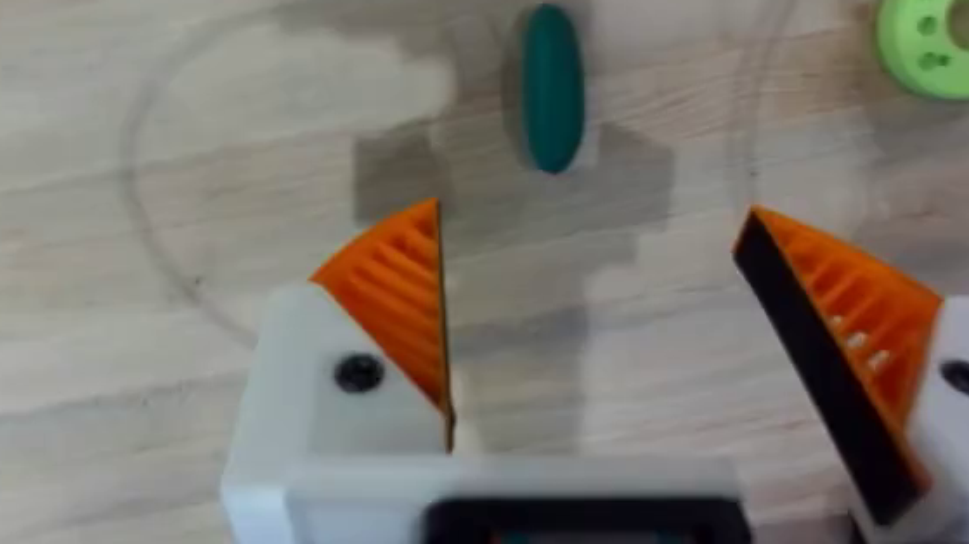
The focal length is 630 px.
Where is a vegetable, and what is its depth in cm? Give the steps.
Pixel: (550, 63)
Opposite edges: (553, 6), (553, 172)
Span in pixels = 172 - 6 = 166 px
Physical span ≈ 8.9 cm
Depth = focal length * physical span / span in pixels = 630 * 8.9 / 166 = 33.8 cm
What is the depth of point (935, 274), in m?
0.394
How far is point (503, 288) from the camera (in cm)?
38.9
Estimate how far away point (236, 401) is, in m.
0.393
